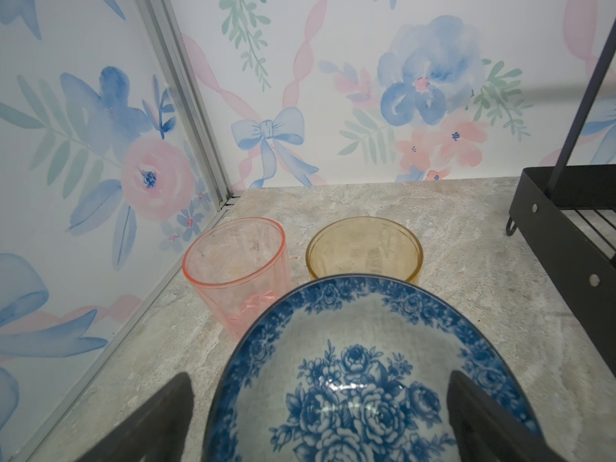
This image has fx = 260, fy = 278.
Teleop here — fingers closer to the dish rack @ <604, 222> or the pink tumbler @ <242, 294>? Tell me briefly.
Nearer: the pink tumbler
